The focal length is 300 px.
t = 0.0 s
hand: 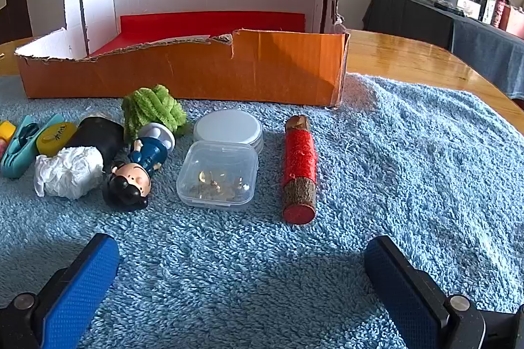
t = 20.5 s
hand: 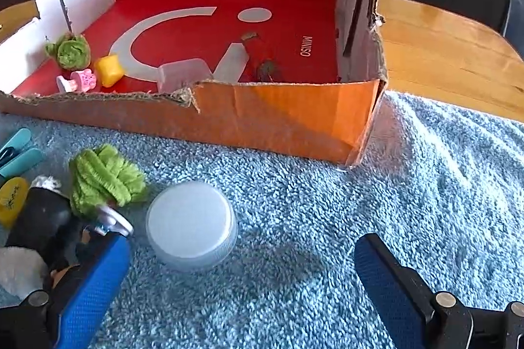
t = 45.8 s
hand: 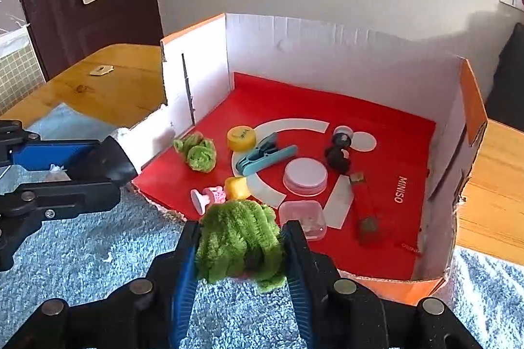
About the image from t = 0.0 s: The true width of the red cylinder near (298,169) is 1.6 centimeters.
